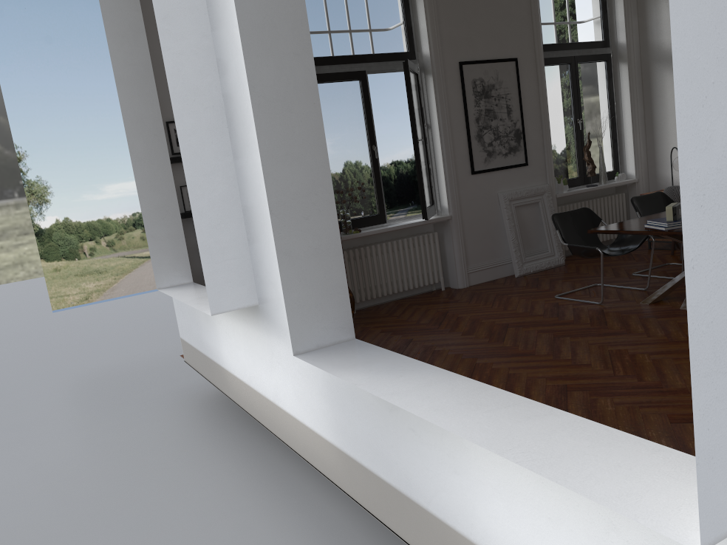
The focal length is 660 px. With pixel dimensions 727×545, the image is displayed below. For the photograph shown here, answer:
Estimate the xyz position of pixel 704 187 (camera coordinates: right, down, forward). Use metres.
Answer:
(0.54, -0.13, 1.05)

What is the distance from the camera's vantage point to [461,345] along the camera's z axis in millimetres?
5618

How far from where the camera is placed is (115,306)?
1302cm

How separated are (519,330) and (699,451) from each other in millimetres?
4796

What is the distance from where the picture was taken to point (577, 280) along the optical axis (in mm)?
7512

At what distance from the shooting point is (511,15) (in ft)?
26.4

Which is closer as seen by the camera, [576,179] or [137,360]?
[137,360]

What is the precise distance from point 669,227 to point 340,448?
3.60 m

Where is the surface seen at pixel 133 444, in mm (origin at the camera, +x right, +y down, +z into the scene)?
(-1948, 1454, 5515)

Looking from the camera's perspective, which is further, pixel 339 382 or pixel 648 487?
pixel 339 382

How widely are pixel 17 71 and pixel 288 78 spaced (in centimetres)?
744

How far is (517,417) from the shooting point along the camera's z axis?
5.88 feet

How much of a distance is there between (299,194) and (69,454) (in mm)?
4014

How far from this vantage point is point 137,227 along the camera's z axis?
9.36 metres

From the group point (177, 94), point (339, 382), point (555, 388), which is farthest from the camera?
point (555, 388)

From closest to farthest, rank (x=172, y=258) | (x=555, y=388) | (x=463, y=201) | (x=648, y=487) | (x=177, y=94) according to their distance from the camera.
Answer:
(x=648, y=487) < (x=177, y=94) < (x=555, y=388) < (x=172, y=258) < (x=463, y=201)

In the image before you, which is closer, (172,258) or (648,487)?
(648,487)

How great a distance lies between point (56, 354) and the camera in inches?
371

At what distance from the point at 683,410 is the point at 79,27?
28.3 feet

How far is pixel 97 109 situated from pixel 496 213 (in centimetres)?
557

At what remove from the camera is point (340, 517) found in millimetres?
3870

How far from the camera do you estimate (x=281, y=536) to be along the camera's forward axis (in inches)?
148

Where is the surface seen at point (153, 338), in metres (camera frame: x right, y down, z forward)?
(-3.08, 0.97, 9.57)
